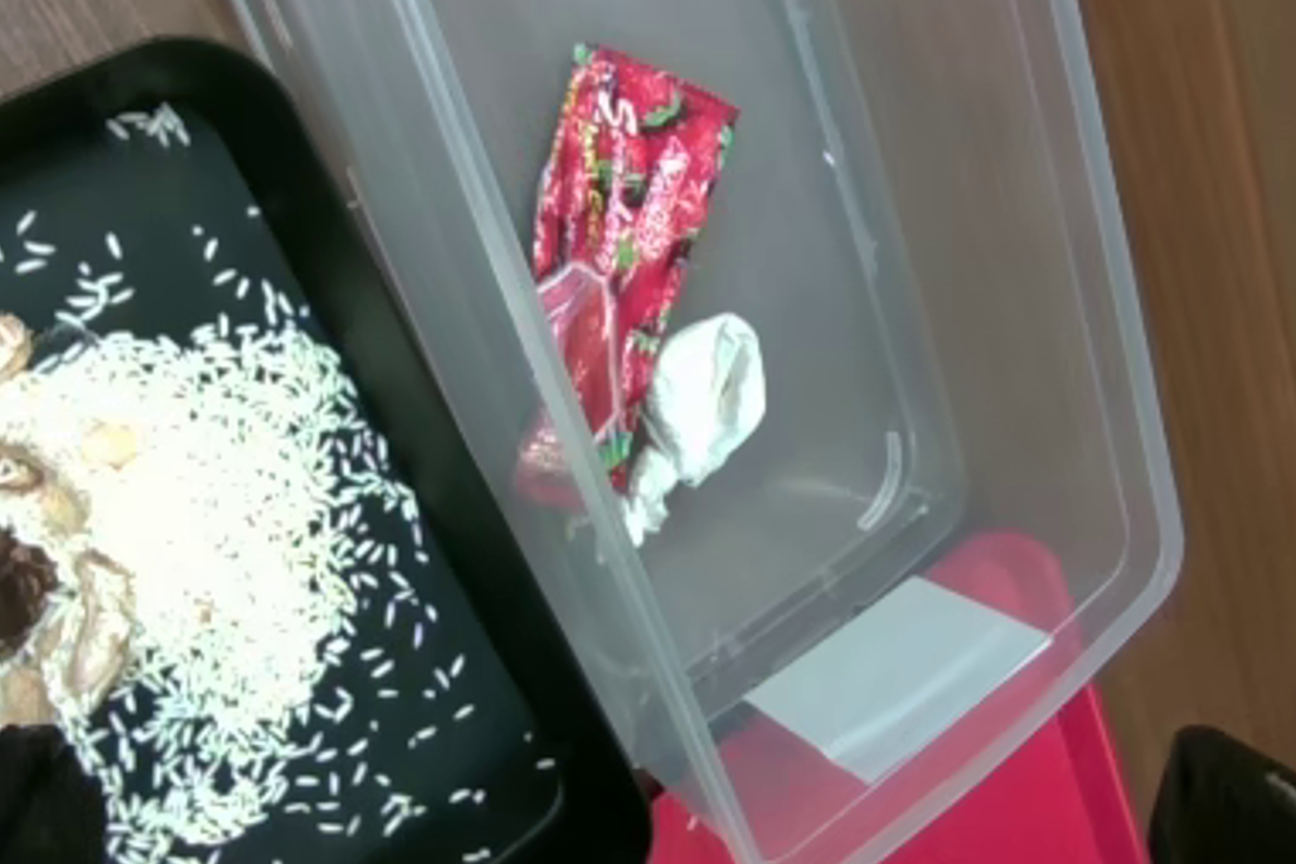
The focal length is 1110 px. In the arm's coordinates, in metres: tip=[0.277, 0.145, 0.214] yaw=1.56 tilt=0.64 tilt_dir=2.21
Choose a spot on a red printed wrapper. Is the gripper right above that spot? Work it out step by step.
Red printed wrapper: at (644, 124)
Where the gripper would land: (187, 454)
Error right in the picture ≈ 0.130 m
Error up in the picture ≈ 0.093 m
Picture right, in the arm's axes = (cos(yaw), sin(yaw)) = (cos(1.56), sin(1.56)) = (0.011, 1.000)
Picture up, in the arm's axes = (-sin(yaw), cos(yaw)) = (-1.000, 0.011)
Move = error right * picture right + error up * picture up = 0.130 * (0.011, 1.000) + 0.093 * (-1.000, 0.011) = (-0.092, 0.131) m
Goal = tip + move = (0.277, 0.145) + (-0.092, 0.131) = (0.185, 0.276) m
Length of the move = sqrt((-0.092)^2 + 0.131^2) = 0.160 m
Lined up (within 0.02 m)? 0.160 >= 0.02, so no
